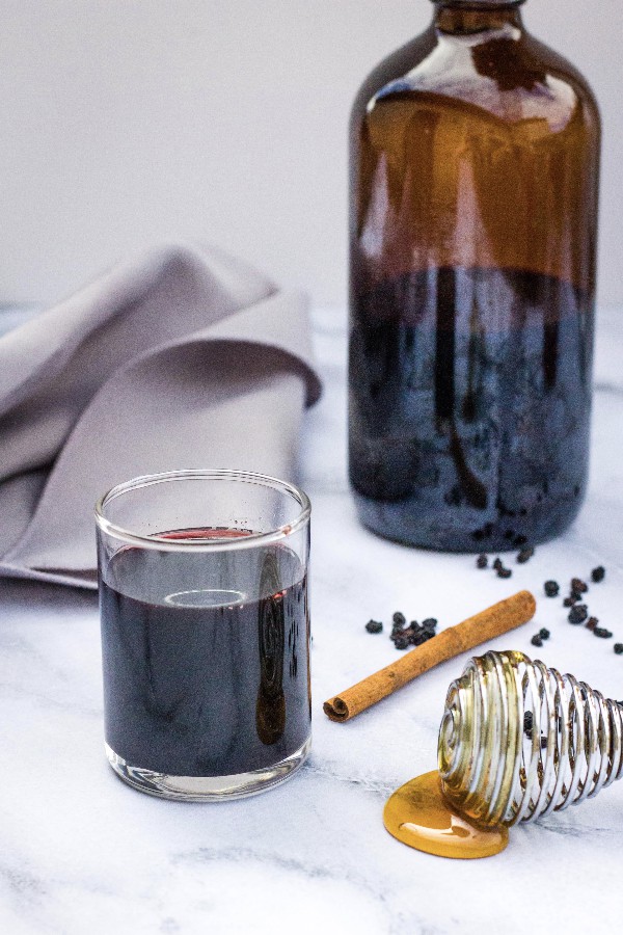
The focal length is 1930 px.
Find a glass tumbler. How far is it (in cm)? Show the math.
Location: (205, 632)
Opposite edges: (201, 473), (208, 797)
Size in pixels = sqrt((208 - 201)^2 + (797 - 473)^2) = 324 px
Physical size ≈ 8.8 cm
Distance from the camera = focal length * physical size / size in pixels = 1930 * 8.8 / 324 = 52.4 cm
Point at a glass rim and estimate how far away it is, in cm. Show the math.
Location: (202, 542)
Opposite edges: (95, 513), (310, 509)
Size in pixels = sqrt((310 - 95)^2 + (513 - 509)^2) = 215 px
Physical size ≈ 5.9 cm
Distance from the camera = focal length * physical size / size in pixels = 1930 * 5.9 / 215 = 53.0 cm
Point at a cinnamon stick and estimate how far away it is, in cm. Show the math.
Location: (433, 656)
Opposite edges: (327, 714), (533, 597)
Size in pixels = sqrt((533 - 327)^2 + (714 - 597)^2) = 237 px
Physical size ≈ 7.3 cm
Distance from the camera = focal length * physical size / size in pixels = 1930 * 7.3 / 237 = 59.4 cm
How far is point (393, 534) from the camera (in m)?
0.681
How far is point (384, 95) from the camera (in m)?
0.641
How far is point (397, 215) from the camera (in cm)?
65.1
